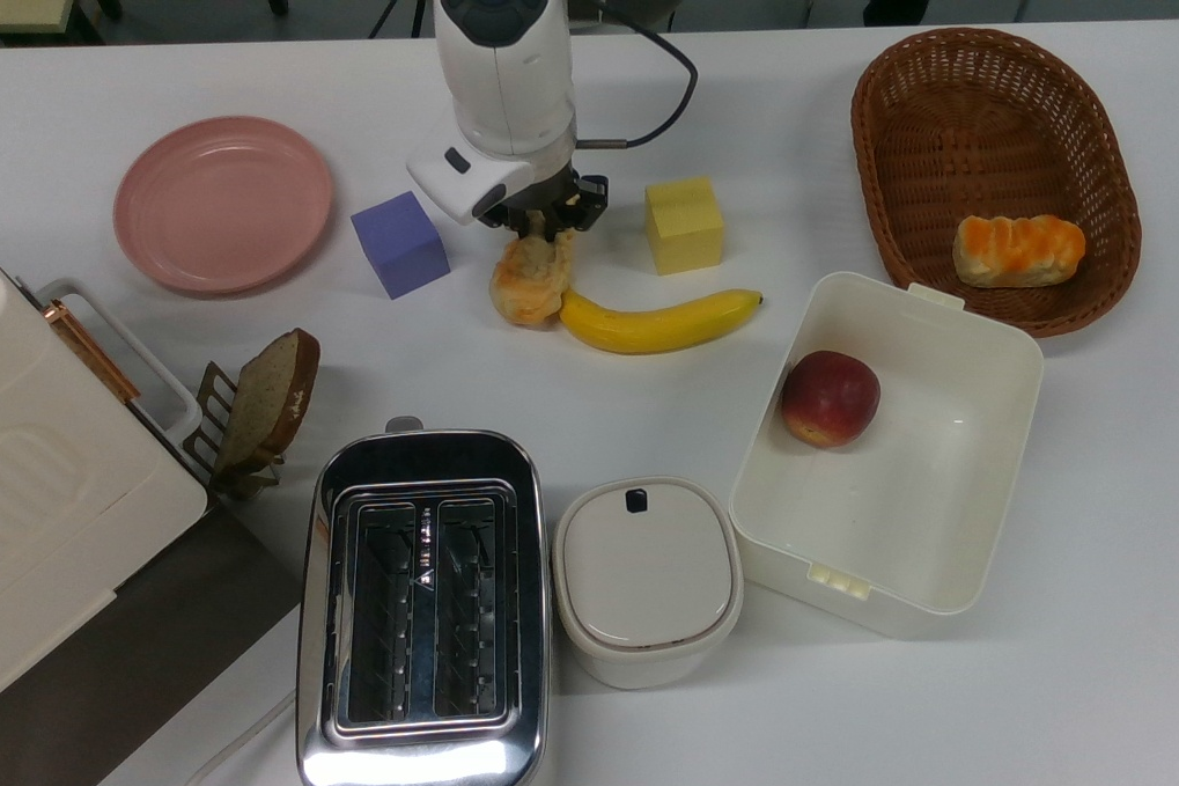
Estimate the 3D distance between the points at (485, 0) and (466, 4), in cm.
1.1
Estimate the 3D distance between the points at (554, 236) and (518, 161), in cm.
20.1
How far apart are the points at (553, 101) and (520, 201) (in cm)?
13.9
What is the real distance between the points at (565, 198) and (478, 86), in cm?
21.6
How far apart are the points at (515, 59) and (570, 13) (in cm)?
10.4
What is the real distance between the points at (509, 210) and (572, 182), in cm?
6.7
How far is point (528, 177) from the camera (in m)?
0.759
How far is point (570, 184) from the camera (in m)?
0.847
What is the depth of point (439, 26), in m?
0.632
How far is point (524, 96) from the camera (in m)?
0.665
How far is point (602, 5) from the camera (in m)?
0.703
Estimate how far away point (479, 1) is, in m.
0.615
